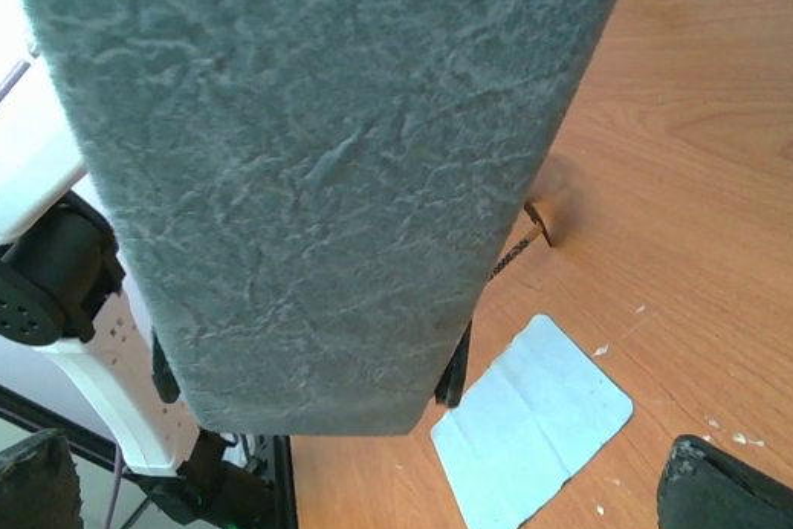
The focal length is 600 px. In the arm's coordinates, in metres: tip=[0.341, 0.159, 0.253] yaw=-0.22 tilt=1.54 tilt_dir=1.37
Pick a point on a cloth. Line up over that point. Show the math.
Cloth: pixel (535, 425)
Spot straight below the gripper: below the image
Offset right in the image ≈ -0.089 m
Offset up in the image ≈ 0.234 m
Image right, in the arm's axes = (cos(yaw), sin(yaw)) = (cos(-0.22), sin(-0.22)) = (0.976, -0.218)
Image up, in the arm's axes = (-sin(yaw), cos(yaw)) = (0.218, 0.976)
Move = offset right × image right + offset up × image up = -0.089 × (0.976, -0.218) + 0.234 × (0.218, 0.976) = (-0.036, 0.248) m
Goal = tip + move = (0.341, 0.159) + (-0.036, 0.248) = (0.305, 0.407) m
Distance to move = √((-0.036)² + 0.248²) = 0.251 m
Already lined up (within 0.02 m)? 0.251 ≥ 0.02, so no
